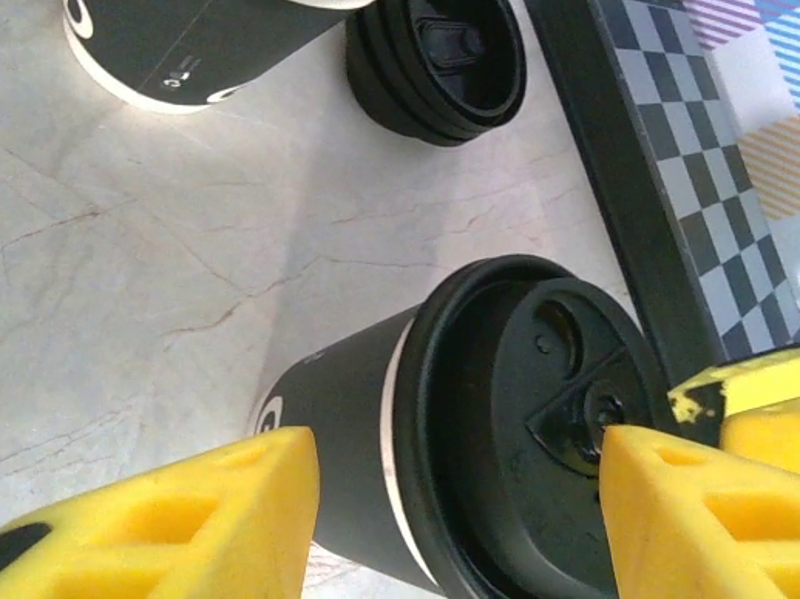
- tcp to the cup located at (457, 417) along the approach axis, how far
Roughly is fine. Use a full sentence.
- Measured along the approach axis, the fingertips are short of the cup located at (457, 417) by 1 in.
- Must the jaws be moved left so they line up with the lid located at (536, 363)? (Y/N)
- N
- from the fingertips, is the checkered board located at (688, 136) under 30 in away
(Y/N)
- Y
- How far is the lid located at (536, 363) from where the picture was taken? Roughly is fine. Use a full sentence.
- From the lens, the lid located at (536, 363) is about 5 in away.
